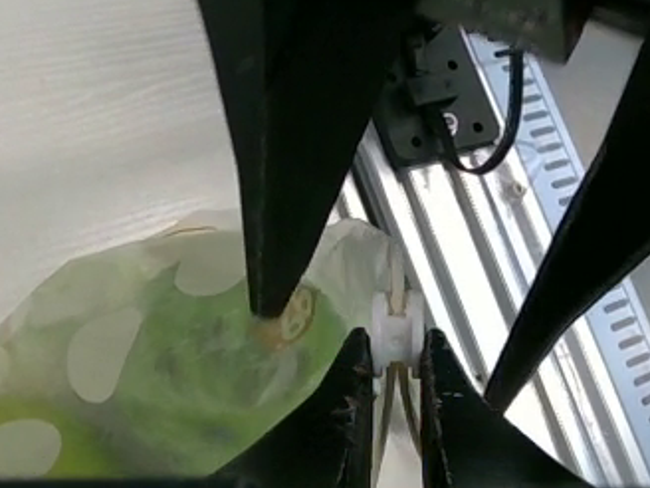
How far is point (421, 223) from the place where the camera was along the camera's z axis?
42.0cm

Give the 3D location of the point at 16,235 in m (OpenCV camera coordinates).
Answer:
(-0.140, -0.004, 0.371)

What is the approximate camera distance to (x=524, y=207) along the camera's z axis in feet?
1.433

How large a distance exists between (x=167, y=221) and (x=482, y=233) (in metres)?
0.168

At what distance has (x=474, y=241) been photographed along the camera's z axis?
0.424 meters

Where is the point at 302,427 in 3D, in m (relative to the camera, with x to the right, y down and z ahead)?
(-0.003, 0.023, 0.098)

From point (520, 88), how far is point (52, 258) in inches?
10.83

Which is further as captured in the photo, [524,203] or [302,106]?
[524,203]

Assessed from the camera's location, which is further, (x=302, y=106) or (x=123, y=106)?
(x=123, y=106)

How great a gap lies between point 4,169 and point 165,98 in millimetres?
84

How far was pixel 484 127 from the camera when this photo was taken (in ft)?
1.433

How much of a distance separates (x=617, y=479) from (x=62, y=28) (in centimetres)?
37.2

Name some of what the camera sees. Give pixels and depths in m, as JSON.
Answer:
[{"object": "zipper", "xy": [393, 334], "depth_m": 0.140}]

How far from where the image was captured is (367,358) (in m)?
0.130

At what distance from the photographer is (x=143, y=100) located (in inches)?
15.94

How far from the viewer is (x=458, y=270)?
0.417 m

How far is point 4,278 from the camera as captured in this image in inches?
14.33
